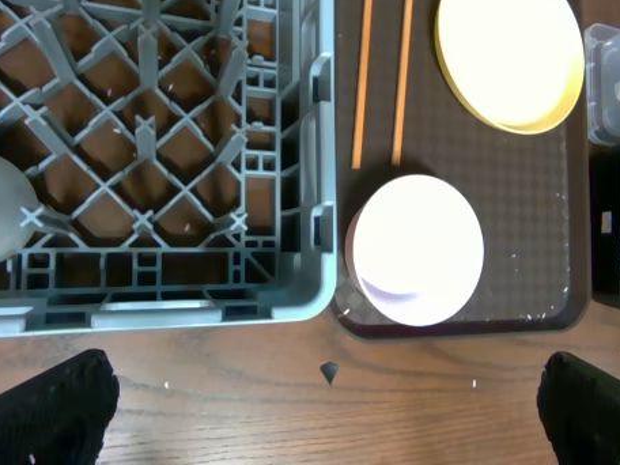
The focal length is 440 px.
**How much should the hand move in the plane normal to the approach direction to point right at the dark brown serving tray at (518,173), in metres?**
The gripper should go 0.202 m to the right and 0.083 m down.

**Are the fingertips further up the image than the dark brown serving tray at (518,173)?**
No.

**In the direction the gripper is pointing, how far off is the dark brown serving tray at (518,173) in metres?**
Roughly 0.356 m.

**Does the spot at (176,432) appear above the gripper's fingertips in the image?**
No.

